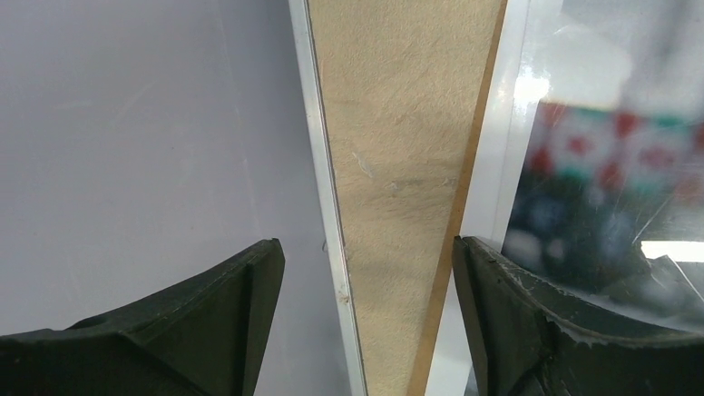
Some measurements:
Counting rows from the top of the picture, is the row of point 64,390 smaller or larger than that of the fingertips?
larger
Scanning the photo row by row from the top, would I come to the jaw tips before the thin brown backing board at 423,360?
yes
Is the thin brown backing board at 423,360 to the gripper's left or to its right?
right
